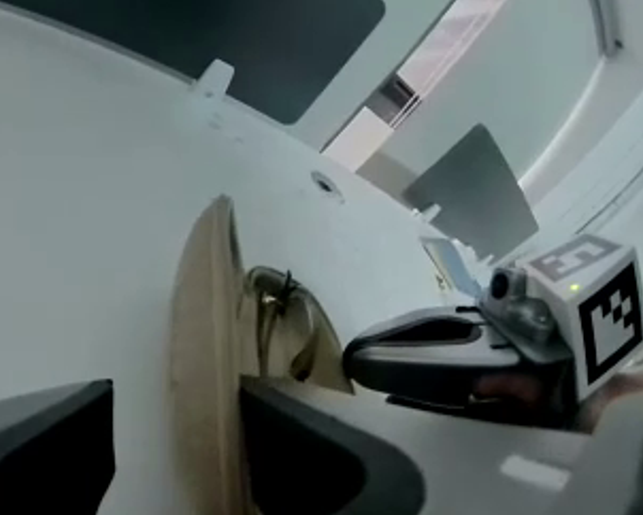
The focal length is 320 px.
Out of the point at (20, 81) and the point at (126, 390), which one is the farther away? The point at (20, 81)
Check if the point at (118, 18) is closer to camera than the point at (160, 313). No
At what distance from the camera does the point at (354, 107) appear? 77 cm
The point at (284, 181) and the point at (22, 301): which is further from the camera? The point at (284, 181)
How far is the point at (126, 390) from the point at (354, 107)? 78 cm
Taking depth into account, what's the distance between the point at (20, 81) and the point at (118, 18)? 18 cm
